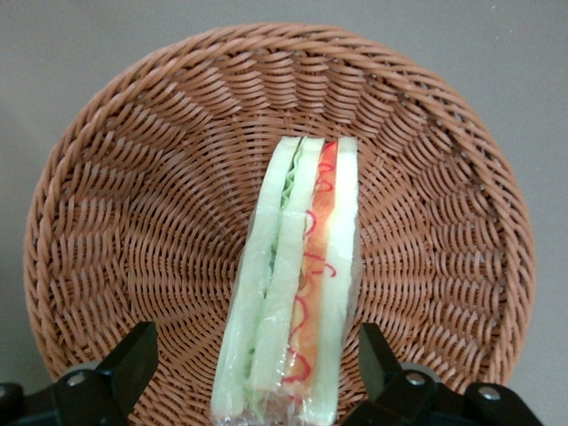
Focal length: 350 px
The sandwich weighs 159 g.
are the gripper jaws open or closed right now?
The gripper jaws are open.

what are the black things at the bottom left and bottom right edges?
Gripper fingers

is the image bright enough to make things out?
Yes, evenly lit

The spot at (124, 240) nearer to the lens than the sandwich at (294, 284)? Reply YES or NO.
NO

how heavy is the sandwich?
159 g

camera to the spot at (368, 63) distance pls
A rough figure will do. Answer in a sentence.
In this image, the depth of the spot at (368, 63) is roughly 7 in.

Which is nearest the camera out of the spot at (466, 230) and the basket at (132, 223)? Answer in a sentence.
Of the spot at (466, 230) and the basket at (132, 223), the shallower in depth is the spot at (466, 230).

